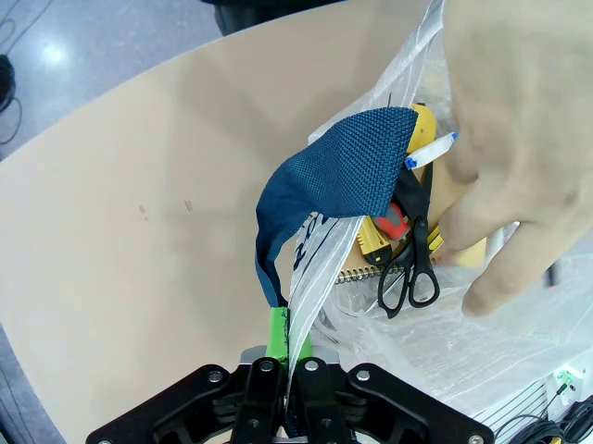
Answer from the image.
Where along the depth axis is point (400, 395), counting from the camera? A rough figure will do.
around 0.09 m
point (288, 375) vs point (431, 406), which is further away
point (288, 375)
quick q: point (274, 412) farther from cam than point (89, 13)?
no
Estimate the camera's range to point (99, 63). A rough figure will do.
around 1.11 m
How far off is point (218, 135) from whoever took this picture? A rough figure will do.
around 0.39 m
